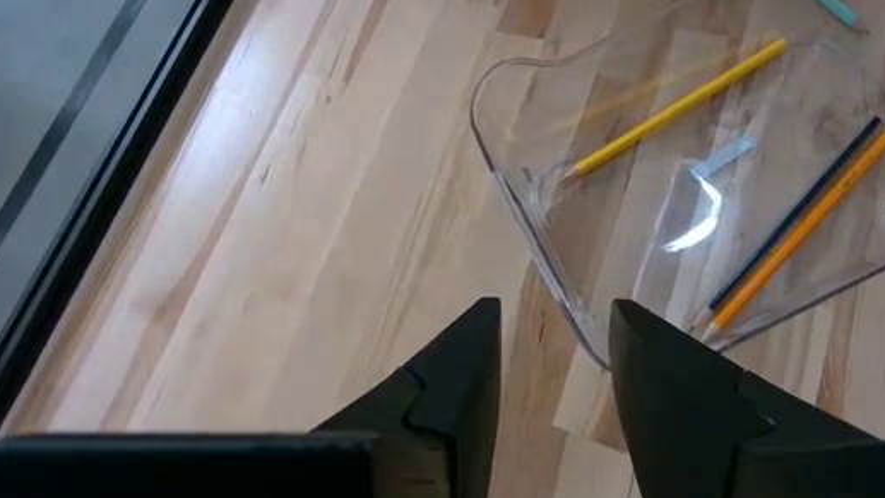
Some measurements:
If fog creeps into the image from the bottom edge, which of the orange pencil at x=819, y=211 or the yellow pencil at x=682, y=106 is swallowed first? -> the orange pencil
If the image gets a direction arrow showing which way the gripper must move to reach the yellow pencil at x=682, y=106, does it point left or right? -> right
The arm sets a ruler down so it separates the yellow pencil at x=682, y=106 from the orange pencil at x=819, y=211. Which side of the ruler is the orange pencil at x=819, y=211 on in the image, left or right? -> right
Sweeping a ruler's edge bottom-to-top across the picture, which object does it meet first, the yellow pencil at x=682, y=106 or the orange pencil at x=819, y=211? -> the orange pencil
